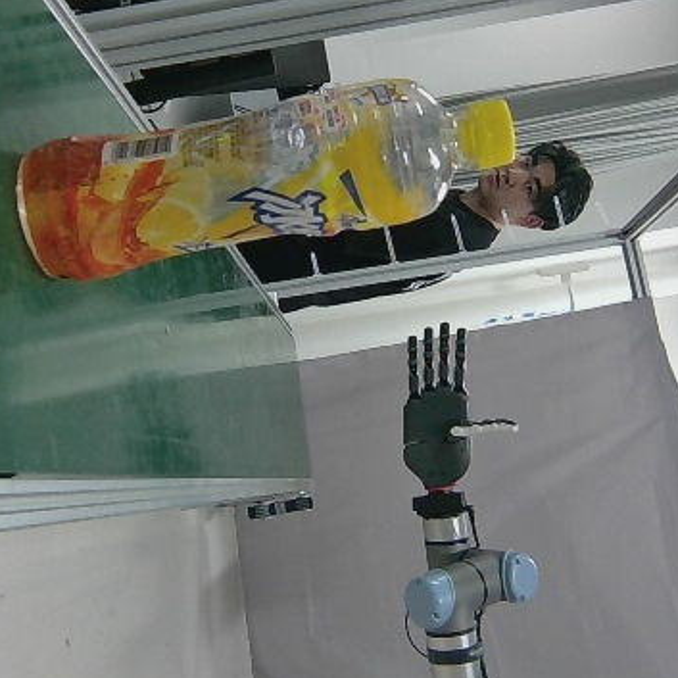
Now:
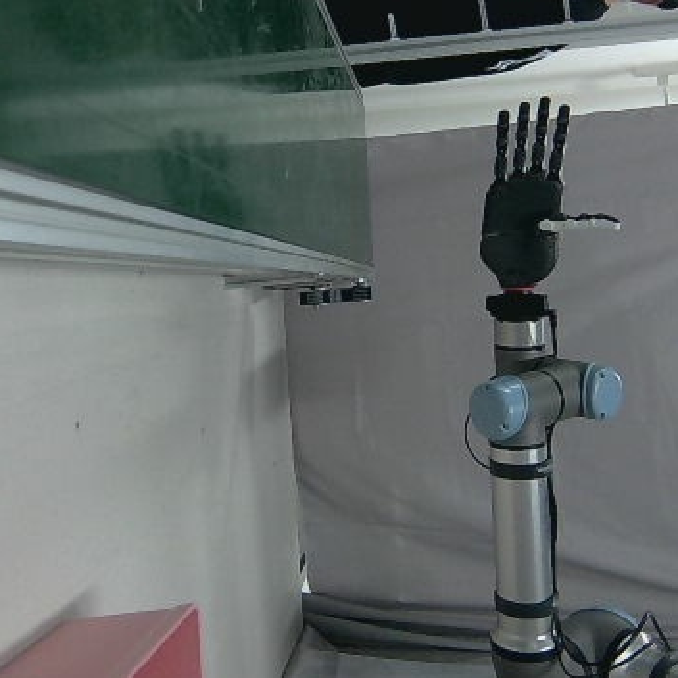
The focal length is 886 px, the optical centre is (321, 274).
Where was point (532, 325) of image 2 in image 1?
[455, 521]
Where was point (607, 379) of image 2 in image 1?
[523, 564]
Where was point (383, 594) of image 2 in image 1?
out of view
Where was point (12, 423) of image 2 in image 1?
[20, 643]
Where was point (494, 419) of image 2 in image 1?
[426, 610]
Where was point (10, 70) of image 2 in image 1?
[83, 427]
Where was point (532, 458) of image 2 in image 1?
[464, 642]
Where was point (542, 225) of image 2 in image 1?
[453, 431]
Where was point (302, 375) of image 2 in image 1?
[256, 585]
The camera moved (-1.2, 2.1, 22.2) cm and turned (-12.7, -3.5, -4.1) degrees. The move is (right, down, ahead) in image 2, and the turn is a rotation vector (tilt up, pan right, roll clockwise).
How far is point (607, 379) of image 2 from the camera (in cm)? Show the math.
In image 1: (523, 564)
Lens distortion: small
Corrected for the turn = (523, 564) rotated by (12.7, 3.5, 4.1) degrees = (556, 376)
Shift in x = 556 − 607 = -51 px
Pixels from centre = 556 − 321 = 235 px
Depth = (focal length × move right − pixels from centre × move ahead) ÷ shift = (886 × (-1.2) − 235 × 22.2) ÷ (-51) = (-1063.2 − 5217) ÷ (-51) = -6280.2 ÷ (-51) = 123.1 cm
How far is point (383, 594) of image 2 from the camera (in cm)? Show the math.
In image 1: out of view, so can't triangulate
Depth by eye ≈ 174.3 cm
